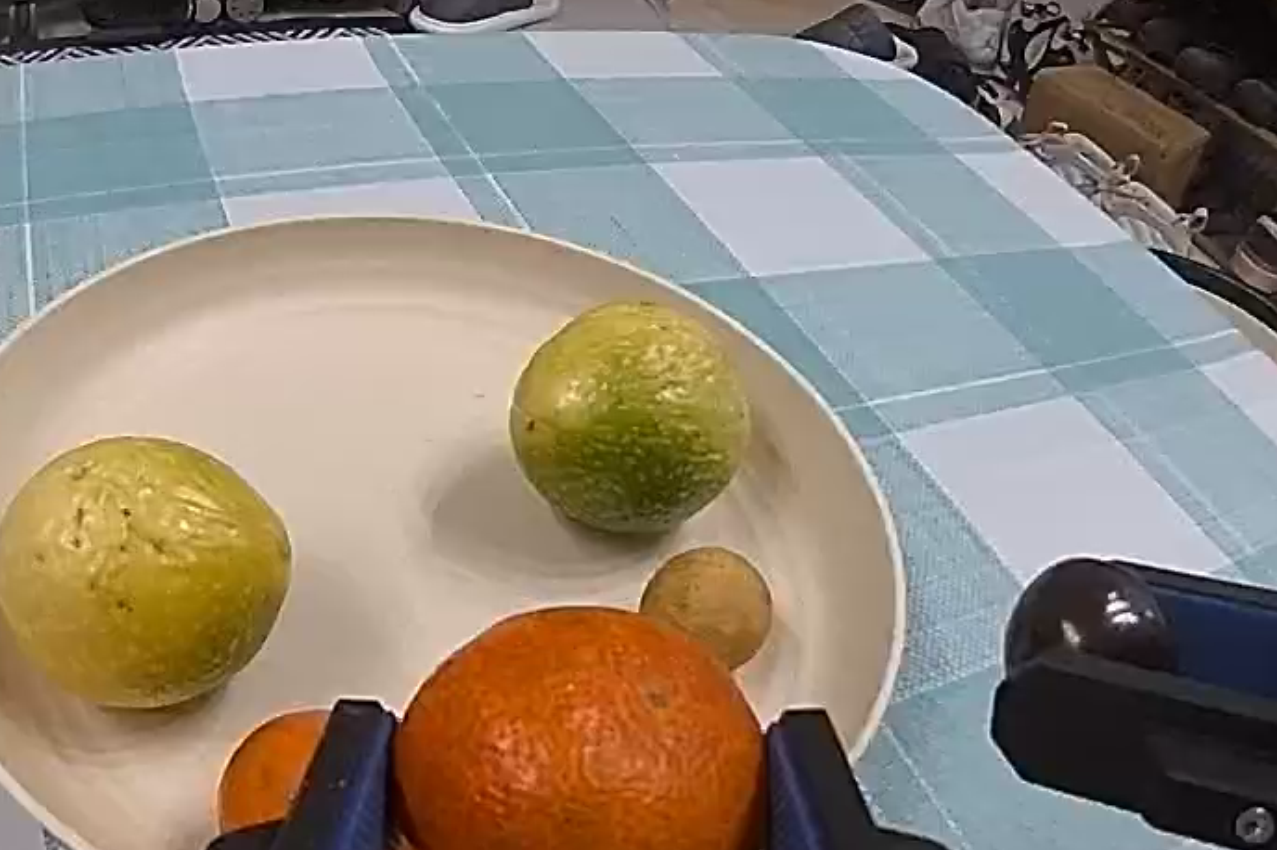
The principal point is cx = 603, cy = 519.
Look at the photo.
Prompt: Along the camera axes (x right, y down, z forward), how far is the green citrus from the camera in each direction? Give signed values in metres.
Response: (0.011, -0.005, 0.255)

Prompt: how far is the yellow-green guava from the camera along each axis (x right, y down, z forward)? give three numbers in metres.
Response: (-0.079, 0.024, 0.194)

